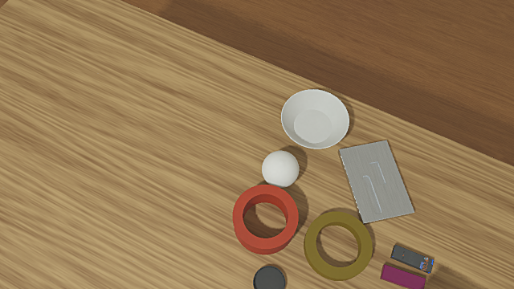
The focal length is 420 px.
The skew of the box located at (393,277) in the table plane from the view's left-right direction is 19 deg.
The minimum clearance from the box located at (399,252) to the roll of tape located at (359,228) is 0.04 meters.
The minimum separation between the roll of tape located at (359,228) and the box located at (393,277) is 0.03 meters.
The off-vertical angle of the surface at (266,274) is 90 deg.
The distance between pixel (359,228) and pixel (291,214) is 0.12 meters.
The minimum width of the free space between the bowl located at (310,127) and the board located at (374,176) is 0.02 meters.
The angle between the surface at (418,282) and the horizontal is 0 deg.
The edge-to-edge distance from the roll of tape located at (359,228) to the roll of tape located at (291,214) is 0.02 meters.
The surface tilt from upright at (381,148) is 90 deg.
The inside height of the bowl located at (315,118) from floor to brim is 0.03 meters.
